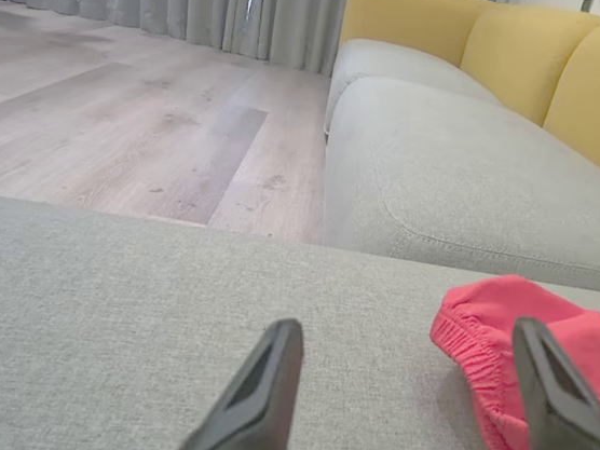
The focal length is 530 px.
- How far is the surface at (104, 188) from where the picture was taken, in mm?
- 1338 millimeters
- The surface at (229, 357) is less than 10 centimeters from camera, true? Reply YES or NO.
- NO
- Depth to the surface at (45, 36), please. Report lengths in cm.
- 279.4 centimeters
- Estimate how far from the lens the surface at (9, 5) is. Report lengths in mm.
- 3341 millimeters
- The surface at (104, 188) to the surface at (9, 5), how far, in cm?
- 254.4 centimeters
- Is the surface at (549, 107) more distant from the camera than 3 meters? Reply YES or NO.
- NO
